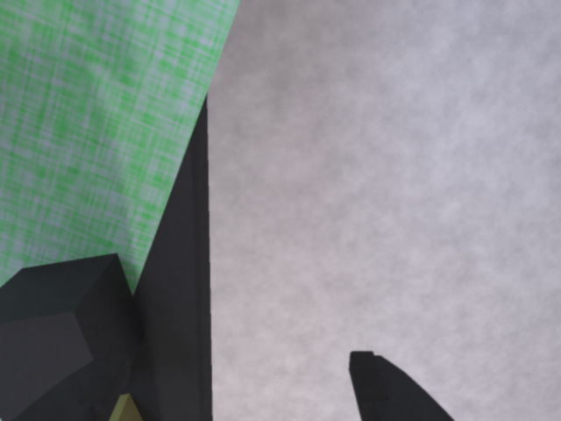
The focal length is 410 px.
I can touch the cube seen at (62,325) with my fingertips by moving 53 millimeters to the left, 12 millimeters up and 3 millimeters forward.
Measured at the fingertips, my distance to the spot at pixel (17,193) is 99 millimeters.
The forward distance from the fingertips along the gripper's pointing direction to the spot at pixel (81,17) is 39 millimeters.
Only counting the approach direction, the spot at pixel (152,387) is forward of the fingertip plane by 42 millimeters.
